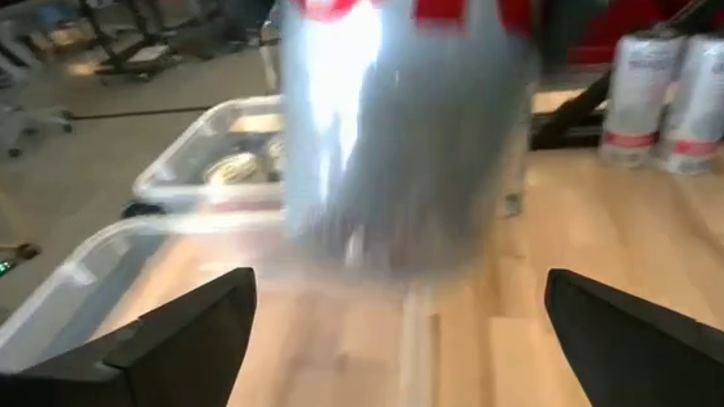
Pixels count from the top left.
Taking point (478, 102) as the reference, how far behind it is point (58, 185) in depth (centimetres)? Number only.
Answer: 261.6
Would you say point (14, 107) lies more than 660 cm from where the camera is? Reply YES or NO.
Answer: NO.
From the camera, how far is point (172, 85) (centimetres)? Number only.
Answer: 392.9
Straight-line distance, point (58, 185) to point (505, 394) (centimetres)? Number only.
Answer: 317.4
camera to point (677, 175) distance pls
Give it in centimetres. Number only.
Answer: 47.5
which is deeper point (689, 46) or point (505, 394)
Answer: point (689, 46)
